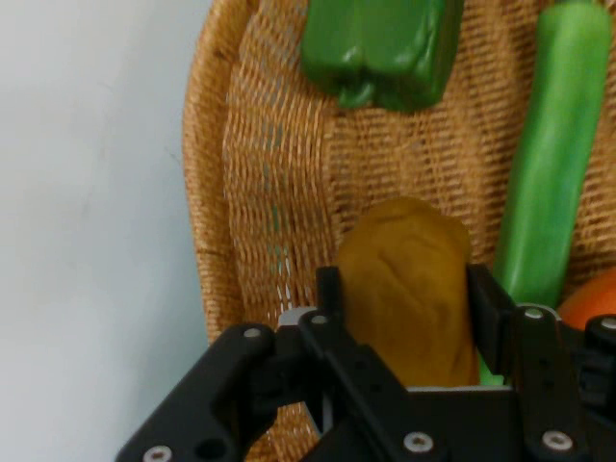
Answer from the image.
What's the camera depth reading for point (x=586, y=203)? 26.8 cm
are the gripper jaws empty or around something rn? The jaws are around a brown-yellow object.
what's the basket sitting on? It appears to be on a plain, pale white-grey surface.
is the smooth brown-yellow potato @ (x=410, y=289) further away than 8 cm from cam Yes
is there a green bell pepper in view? Yes, near the top.
